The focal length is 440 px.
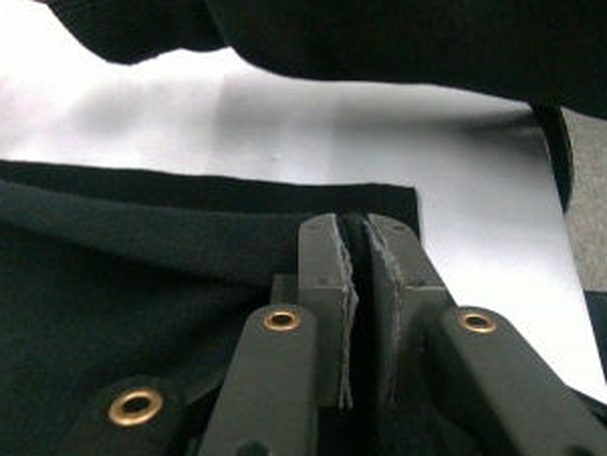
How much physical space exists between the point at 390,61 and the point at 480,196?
7.6cm

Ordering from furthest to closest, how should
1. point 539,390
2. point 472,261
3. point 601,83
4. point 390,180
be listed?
point 390,180
point 472,261
point 601,83
point 539,390

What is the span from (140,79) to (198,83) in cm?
3.1

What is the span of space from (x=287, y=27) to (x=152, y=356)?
98 mm

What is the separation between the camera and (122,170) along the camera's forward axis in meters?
0.191

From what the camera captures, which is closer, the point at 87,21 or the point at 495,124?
the point at 87,21

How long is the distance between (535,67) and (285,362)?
12.0 centimetres

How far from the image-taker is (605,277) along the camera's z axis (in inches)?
34.59

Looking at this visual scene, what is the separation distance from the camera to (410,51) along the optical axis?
0.131 meters

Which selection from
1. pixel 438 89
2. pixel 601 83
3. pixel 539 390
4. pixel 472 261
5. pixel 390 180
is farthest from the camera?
pixel 438 89

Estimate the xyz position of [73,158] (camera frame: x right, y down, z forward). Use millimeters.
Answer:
(-104, -32, 199)

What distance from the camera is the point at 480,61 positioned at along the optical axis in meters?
0.131

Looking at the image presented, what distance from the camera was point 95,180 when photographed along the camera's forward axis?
18.9 centimetres

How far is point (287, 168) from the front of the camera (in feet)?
0.633

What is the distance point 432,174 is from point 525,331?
0.240 feet

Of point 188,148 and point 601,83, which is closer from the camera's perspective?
point 601,83

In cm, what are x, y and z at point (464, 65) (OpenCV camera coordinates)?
(5.0, -5.0, 13.4)

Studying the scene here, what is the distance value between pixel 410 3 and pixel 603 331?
0.232m

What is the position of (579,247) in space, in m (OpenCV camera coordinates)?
(0.589, 0.041, 0.916)

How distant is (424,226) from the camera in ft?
0.568

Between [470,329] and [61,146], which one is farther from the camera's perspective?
[61,146]

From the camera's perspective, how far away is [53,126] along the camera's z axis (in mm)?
210

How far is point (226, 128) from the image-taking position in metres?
0.207
